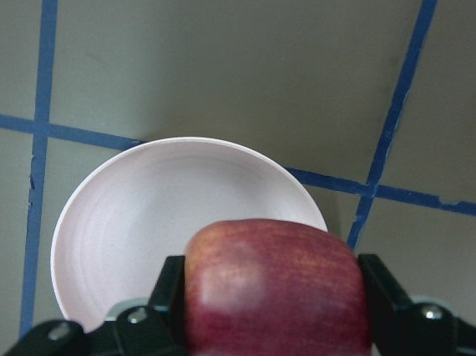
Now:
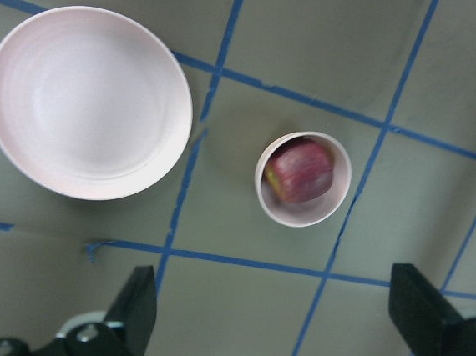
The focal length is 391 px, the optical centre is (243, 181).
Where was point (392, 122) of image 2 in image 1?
out of view
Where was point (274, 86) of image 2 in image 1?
[460, 202]
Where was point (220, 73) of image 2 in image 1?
[373, 194]
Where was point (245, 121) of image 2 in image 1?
[412, 256]
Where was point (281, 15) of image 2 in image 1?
[473, 96]
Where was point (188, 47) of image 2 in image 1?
[323, 162]
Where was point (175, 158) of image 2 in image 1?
hidden
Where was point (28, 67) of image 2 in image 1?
[105, 217]
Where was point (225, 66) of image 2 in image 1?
[381, 182]
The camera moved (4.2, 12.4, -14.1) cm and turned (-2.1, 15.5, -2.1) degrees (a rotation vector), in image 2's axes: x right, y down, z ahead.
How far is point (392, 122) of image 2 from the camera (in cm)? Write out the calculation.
In image 1: out of view, so can't triangulate
Depth ≈ 53.2 cm
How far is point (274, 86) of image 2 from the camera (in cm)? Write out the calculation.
In image 1: (460, 202)
Lens distortion: small
With the camera's turn undone = (460, 202) rotated by (2.1, -15.5, 2.1) degrees = (336, 191)
Shift in y = 191 - 86 = 105 px
Pixels from centre = 191 - 181 = 10 px
Depth = (focal length × move down - pixels from centre × move ahead) / shift = (391 × 12.4 - 10 × (-14.1)) / 105 = (4848.4 - (-141)) / 105 = 4989.4 / 105 = 47.5 cm
